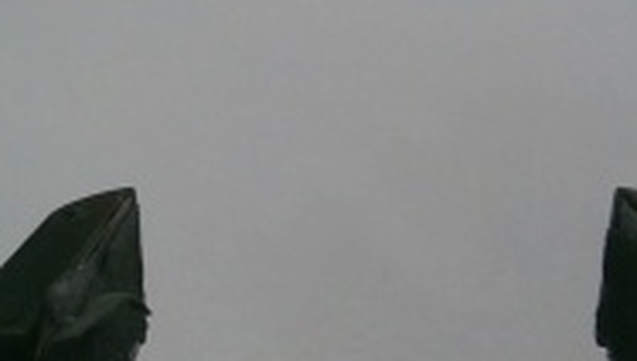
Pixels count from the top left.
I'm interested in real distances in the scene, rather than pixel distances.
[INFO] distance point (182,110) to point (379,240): 8.9 centimetres
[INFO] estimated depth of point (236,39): 28.1 centimetres
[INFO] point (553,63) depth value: 25.5 centimetres
